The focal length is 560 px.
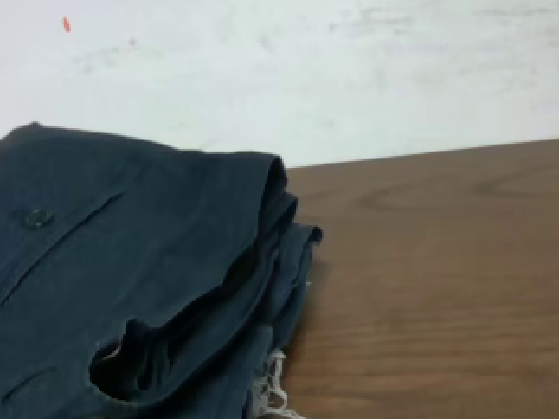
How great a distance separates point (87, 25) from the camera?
0.566 metres

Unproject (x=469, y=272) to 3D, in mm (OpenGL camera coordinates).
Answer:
(142, -47, -402)

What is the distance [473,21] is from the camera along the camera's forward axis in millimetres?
537

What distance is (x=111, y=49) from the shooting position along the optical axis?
22.64 inches

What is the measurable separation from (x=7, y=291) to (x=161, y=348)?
9.4cm

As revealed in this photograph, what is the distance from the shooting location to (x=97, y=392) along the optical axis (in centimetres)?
22.0

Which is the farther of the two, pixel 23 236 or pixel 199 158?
pixel 199 158

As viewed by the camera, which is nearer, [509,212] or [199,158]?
[199,158]

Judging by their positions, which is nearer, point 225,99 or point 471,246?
point 471,246

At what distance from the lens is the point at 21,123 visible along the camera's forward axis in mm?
616

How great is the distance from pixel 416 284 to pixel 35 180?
0.838ft

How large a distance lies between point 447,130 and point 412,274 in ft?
0.782

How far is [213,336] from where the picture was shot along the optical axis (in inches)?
11.02

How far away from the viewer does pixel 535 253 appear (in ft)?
1.333

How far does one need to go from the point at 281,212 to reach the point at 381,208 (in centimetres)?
18.0

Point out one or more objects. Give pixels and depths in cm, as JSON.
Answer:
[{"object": "white wall", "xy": [528, 19], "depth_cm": 53.2}]

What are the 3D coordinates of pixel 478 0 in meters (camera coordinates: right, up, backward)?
(0.191, 0.202, -0.528)

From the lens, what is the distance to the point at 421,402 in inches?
11.90
